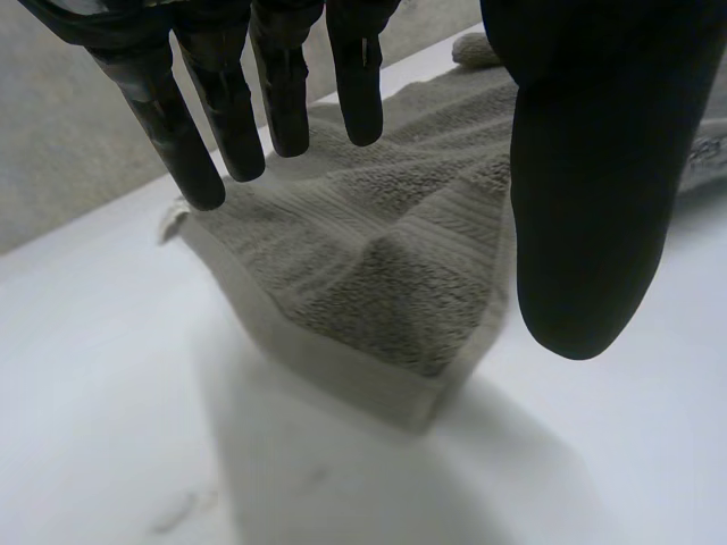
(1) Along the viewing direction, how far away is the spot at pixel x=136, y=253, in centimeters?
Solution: approximately 40.9cm
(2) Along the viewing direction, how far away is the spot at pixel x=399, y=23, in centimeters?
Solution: approximately 71.3cm
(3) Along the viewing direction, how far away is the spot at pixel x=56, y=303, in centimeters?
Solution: approximately 38.0cm
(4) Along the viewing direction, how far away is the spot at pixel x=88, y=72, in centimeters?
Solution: approximately 55.5cm
